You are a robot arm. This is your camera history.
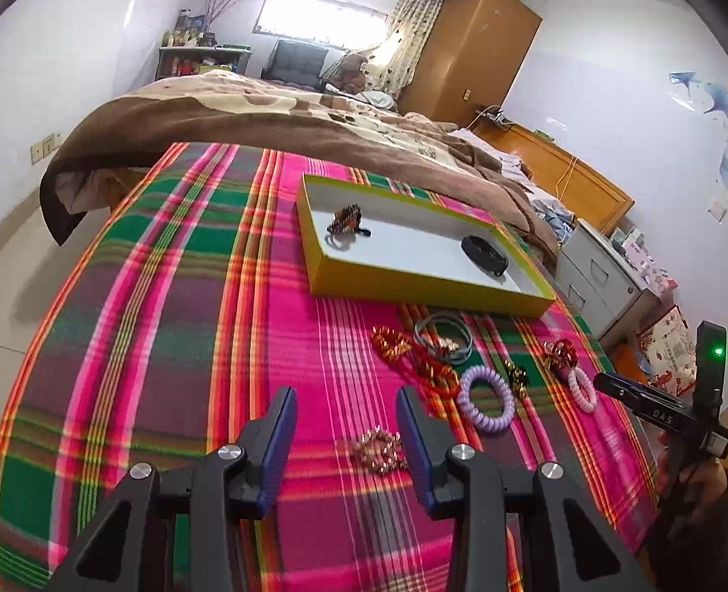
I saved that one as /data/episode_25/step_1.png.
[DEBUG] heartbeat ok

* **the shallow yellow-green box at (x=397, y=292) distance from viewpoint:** 23.0 cm
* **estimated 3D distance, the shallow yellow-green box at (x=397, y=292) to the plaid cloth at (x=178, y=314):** 15.4 cm
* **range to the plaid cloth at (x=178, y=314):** 15.8 cm
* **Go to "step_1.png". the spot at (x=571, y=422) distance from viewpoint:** 21.6 cm
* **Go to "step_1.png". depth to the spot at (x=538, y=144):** 159.4 cm
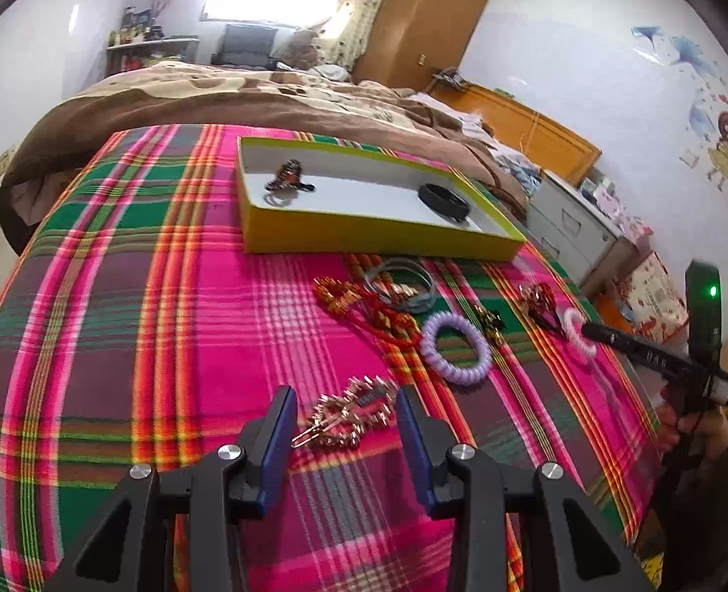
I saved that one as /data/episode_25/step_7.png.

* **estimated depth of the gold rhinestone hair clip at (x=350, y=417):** 12.9 cm
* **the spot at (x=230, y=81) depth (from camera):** 77.4 cm
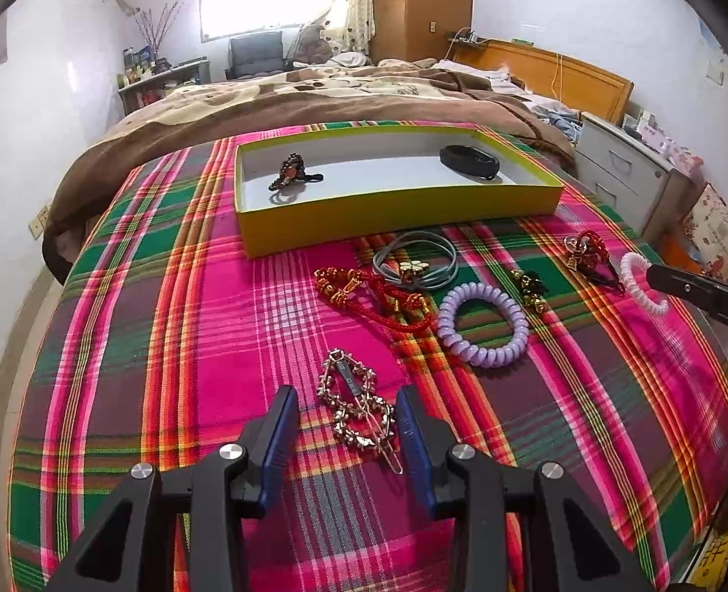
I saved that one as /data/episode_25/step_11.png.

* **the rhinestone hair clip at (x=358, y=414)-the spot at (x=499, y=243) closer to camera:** the rhinestone hair clip at (x=358, y=414)
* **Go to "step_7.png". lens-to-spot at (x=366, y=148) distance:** 43.9 cm
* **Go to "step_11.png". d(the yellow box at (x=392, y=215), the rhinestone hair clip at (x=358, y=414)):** 13.0 cm
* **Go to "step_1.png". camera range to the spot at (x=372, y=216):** 34.1 cm
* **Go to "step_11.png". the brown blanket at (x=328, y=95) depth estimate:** 81.2 cm
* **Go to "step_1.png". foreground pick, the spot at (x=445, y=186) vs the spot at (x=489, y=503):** the spot at (x=489, y=503)
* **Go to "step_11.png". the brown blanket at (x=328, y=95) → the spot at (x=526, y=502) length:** 103.1 cm
